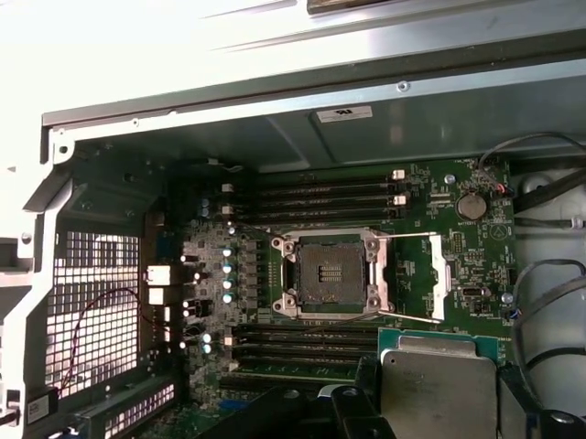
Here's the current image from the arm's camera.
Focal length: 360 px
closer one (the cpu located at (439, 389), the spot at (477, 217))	the cpu located at (439, 389)
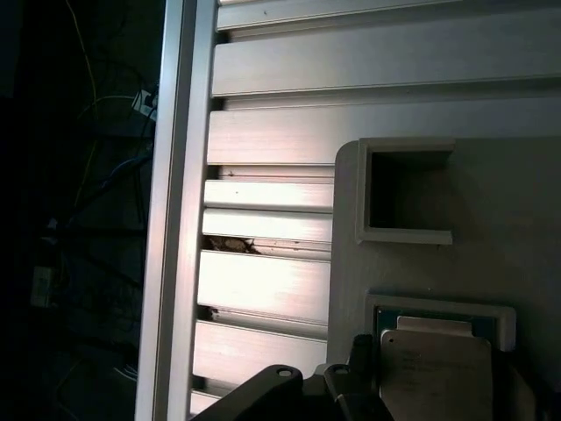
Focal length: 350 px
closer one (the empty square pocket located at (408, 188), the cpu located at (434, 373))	the cpu
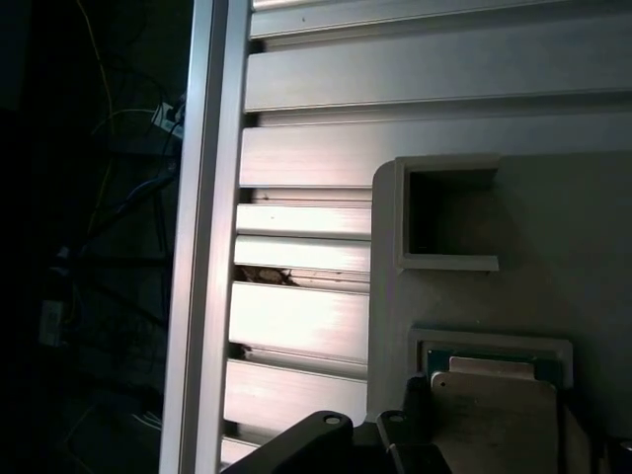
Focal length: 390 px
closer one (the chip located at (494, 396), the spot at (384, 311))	the chip located at (494, 396)
